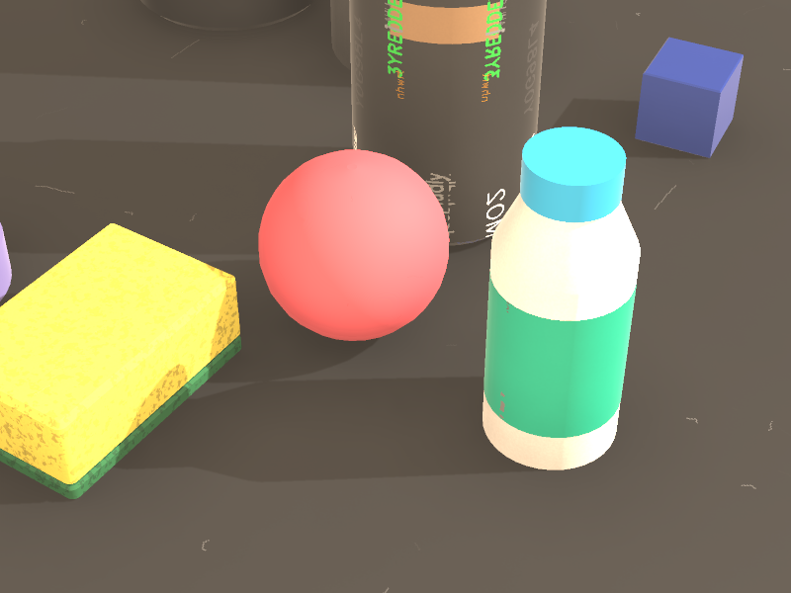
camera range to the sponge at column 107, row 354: 47.2 centimeters
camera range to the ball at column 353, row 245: 48.3 centimeters
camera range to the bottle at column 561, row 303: 43.4 centimeters
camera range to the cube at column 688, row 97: 60.1 centimeters
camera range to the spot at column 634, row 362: 51.9 centimeters
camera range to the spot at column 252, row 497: 47.0 centimeters
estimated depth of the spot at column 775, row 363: 51.8 centimeters
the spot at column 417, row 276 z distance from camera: 49.4 centimeters
